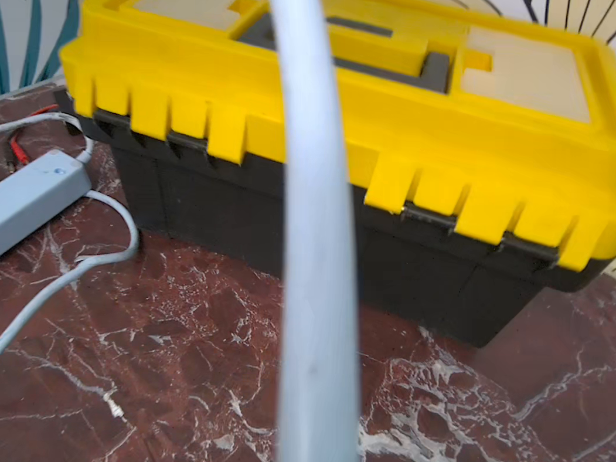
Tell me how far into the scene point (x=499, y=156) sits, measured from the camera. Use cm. 21.7 centimetres
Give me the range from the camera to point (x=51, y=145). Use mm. 439 millimetres
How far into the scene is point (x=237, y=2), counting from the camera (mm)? 292 millimetres
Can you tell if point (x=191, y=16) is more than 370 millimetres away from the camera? No
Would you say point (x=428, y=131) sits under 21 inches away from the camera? Yes
